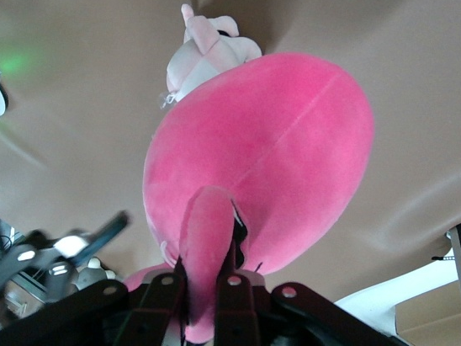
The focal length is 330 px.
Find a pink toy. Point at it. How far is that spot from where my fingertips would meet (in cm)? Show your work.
Where the fingertips would meet: at (209, 270), depth ≈ 16.4 cm
Pink toy: at (271, 139), depth ≈ 17.6 cm
Ahead = object depth − fingertip depth = 17.6 − 16.4 = 1.2 cm
Right of the fingertips ≈ 3.3 cm
Down from the fingertips ≈ -6.7 cm
Distance = √(ahead² + right² + down²) = √(1.2² + 3.3² + (-6.7)²) = 7.6 cm
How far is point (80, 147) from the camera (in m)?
0.815
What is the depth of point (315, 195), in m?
0.183
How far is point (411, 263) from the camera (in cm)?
60.1
